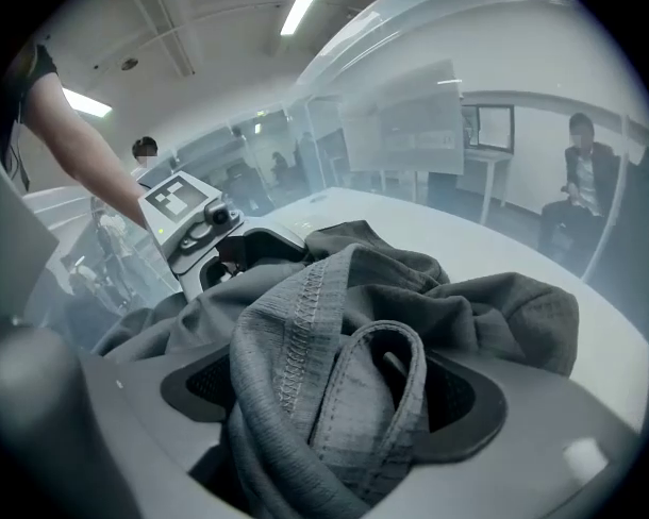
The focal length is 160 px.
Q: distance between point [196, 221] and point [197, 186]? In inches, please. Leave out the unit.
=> 1.8
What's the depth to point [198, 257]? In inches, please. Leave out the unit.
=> 5.4
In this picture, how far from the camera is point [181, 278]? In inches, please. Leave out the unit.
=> 5.0
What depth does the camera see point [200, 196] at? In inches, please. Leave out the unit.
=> 5.5
